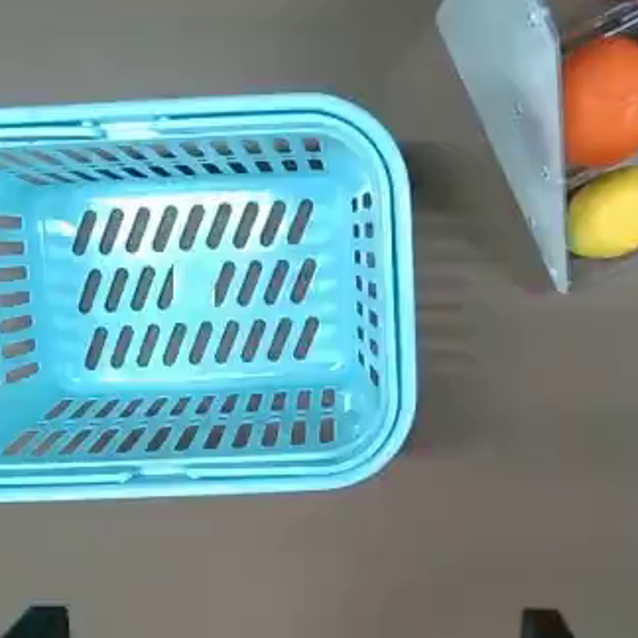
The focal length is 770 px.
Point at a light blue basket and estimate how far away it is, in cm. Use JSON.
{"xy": [132, 298], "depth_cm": 62.7}
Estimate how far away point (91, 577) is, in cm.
66.8
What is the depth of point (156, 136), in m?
0.447
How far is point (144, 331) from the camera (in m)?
0.630
